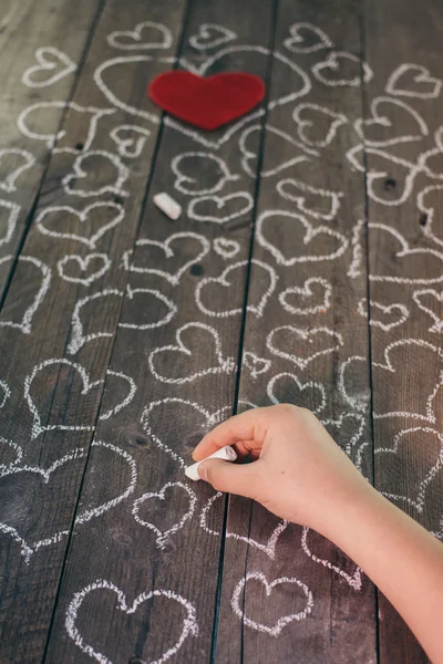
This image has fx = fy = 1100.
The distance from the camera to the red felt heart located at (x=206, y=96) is 119.3 centimetres.
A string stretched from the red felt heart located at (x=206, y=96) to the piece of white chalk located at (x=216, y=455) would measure 45.3 centimetres.
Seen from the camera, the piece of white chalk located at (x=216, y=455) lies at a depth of 91.3 centimetres.
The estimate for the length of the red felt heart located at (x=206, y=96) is 12.2 centimetres.
